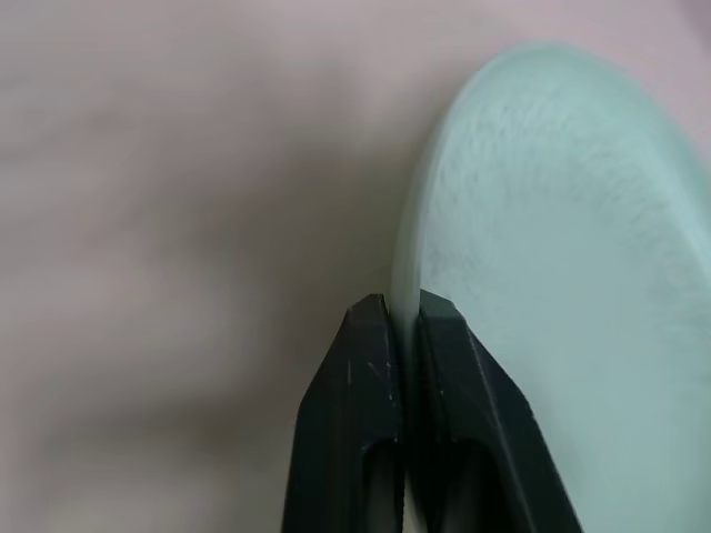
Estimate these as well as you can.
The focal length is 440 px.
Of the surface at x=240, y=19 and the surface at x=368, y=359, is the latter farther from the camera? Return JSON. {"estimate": false}
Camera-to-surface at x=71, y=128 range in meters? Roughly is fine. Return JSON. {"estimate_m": 0.09}
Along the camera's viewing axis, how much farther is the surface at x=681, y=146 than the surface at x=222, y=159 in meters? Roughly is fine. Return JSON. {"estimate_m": 0.09}
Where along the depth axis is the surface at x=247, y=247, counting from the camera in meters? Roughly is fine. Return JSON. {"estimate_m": 0.11}
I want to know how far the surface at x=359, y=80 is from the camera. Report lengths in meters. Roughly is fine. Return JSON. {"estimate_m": 0.13}
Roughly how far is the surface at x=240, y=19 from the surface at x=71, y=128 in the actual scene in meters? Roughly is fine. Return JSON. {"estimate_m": 0.06}
